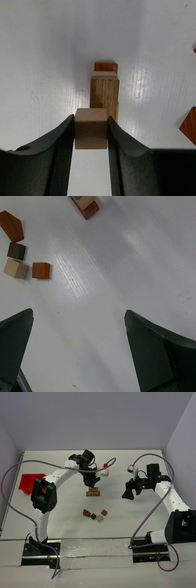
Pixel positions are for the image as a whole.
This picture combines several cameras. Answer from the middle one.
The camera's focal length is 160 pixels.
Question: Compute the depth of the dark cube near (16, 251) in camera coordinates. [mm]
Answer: Roughly 317 mm from the viewpoint.

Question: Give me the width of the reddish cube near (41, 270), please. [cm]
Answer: Looks like 3.3 cm.

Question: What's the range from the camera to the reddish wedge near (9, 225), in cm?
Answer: 31.0 cm from the camera.

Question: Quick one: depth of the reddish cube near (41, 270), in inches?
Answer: The camera is 11.8 in from the reddish cube near (41, 270).

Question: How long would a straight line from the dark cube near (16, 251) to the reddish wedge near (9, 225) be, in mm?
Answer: Roughly 50 mm in a straight line.

